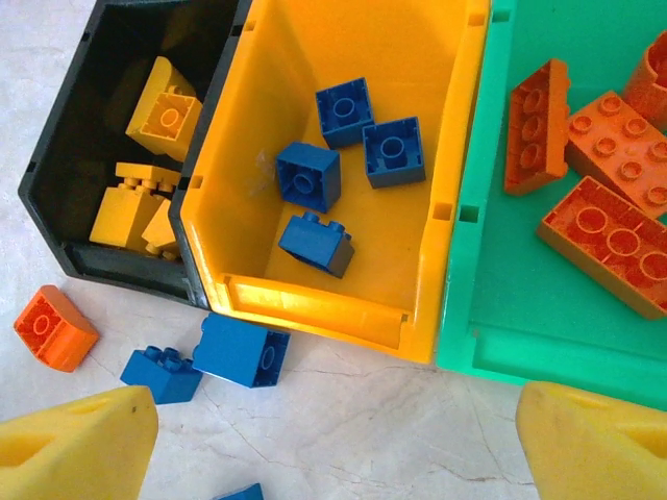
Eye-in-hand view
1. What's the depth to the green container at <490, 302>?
Depth: 21.1 centimetres.
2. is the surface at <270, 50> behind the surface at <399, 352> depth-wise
yes
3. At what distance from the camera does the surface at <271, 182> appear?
Estimated at 24.2 centimetres.
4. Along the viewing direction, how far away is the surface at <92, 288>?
30.1 centimetres, roughly.
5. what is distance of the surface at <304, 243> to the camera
Around 21.7 centimetres.
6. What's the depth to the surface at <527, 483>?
The surface at <527, 483> sits about 19.0 centimetres away.
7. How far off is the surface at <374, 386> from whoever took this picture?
Looks like 22.3 centimetres.
